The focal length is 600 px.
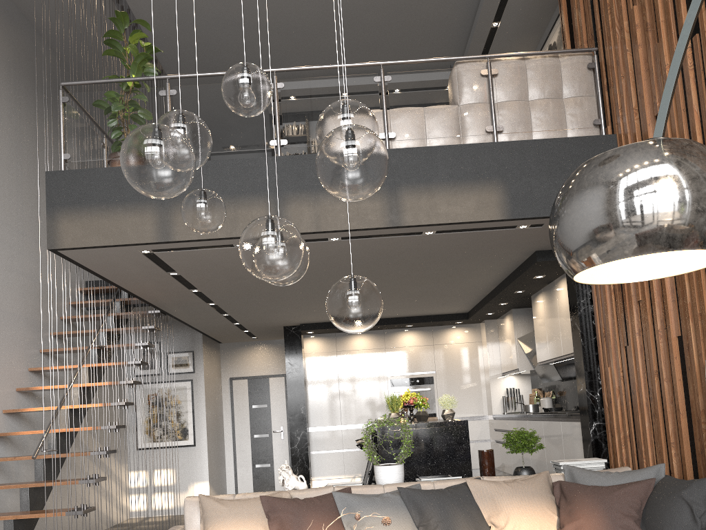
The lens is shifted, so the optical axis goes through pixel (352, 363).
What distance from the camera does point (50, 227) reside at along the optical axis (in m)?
4.49

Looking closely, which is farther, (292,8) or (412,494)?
(292,8)

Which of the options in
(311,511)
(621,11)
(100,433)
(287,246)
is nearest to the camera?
(287,246)

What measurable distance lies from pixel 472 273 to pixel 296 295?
195 cm

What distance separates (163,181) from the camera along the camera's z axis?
191 centimetres

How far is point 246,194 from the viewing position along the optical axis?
4513 mm

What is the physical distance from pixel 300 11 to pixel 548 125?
12.7 ft

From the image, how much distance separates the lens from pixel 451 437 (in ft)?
19.4

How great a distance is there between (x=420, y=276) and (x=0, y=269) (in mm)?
4165

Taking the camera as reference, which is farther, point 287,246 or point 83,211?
point 83,211

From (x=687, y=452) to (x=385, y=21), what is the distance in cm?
603

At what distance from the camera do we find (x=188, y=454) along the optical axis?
8914 millimetres

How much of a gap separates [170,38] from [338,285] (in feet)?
21.2

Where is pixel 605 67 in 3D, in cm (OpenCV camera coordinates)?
(197, -230, 471)

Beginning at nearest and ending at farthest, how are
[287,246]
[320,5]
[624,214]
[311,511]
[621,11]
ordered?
[624,214] → [287,246] → [311,511] → [621,11] → [320,5]

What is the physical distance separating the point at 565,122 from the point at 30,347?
5.61 meters

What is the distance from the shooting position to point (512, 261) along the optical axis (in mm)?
5818

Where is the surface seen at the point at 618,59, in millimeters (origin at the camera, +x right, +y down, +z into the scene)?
(1951, -2227, 4430)

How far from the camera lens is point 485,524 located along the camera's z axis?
3.56 m

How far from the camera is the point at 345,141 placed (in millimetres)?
1850

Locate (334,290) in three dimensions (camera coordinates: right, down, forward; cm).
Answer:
(-7, -29, 242)

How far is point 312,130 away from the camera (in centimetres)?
464

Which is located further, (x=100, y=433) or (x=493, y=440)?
(x=493, y=440)
